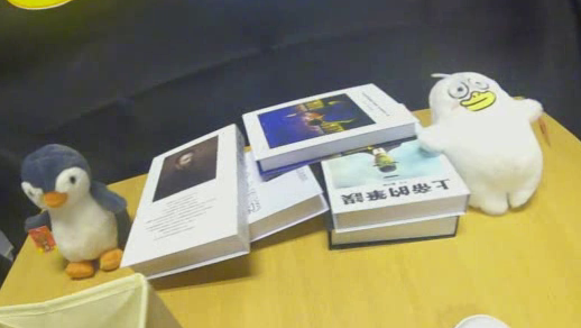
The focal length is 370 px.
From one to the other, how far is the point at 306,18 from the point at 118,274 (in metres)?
0.68

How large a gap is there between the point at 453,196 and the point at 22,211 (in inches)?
41.04

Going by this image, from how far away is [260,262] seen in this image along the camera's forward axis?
46.7cm

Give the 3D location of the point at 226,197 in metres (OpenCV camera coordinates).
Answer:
(-0.081, 0.048, 0.460)

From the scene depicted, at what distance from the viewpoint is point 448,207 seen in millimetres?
423

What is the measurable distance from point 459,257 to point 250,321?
0.27 metres

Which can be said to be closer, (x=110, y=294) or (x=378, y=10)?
(x=110, y=294)

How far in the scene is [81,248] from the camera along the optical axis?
47.1 centimetres

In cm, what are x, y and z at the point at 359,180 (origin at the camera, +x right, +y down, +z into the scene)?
(8.9, 2.0, 46.9)

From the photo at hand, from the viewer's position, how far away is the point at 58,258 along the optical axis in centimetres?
54.0

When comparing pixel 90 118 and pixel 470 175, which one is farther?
pixel 90 118

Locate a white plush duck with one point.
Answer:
(485, 140)

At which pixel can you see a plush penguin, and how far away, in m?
[74, 210], 0.454 m

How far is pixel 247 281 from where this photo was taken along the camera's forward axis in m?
0.44

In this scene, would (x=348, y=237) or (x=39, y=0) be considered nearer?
(x=348, y=237)

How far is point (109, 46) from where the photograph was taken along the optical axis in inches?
26.99

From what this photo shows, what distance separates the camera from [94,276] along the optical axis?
0.49 m

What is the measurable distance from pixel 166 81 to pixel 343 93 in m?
0.37

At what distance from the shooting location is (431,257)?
423 millimetres
